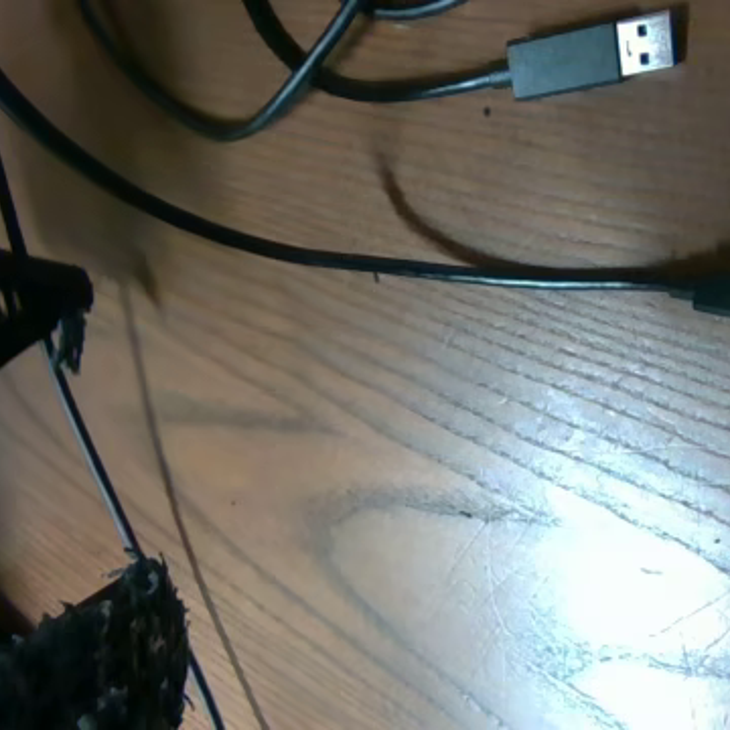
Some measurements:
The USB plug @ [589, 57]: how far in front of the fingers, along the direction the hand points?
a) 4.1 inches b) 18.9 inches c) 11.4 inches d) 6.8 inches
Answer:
a)
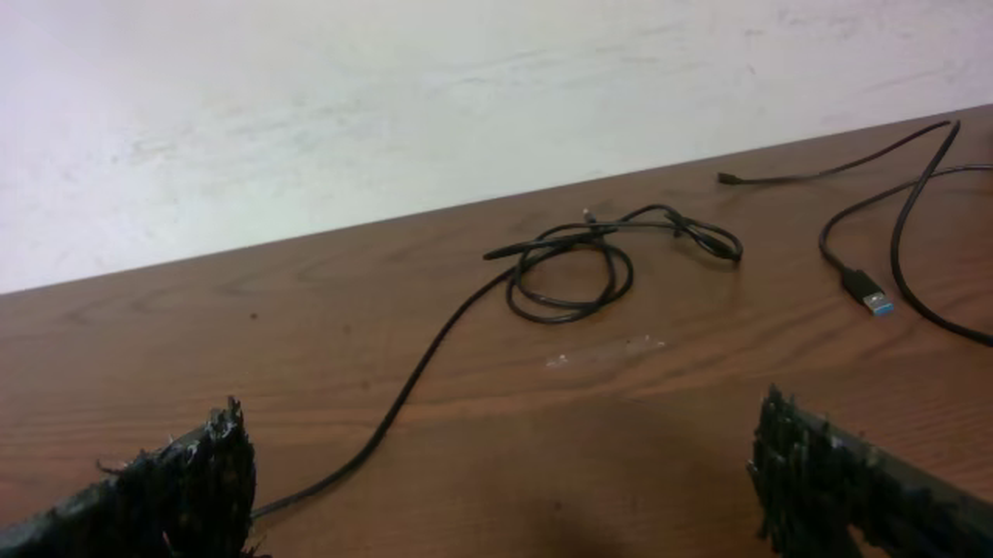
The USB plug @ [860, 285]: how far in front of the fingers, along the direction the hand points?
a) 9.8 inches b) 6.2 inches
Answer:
a)
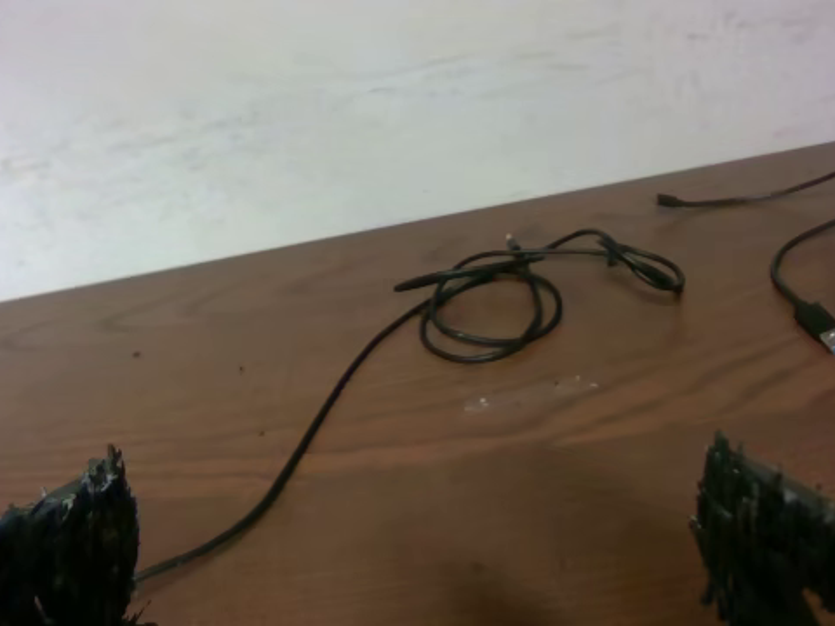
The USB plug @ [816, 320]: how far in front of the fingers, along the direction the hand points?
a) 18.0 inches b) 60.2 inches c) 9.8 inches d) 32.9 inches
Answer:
c)
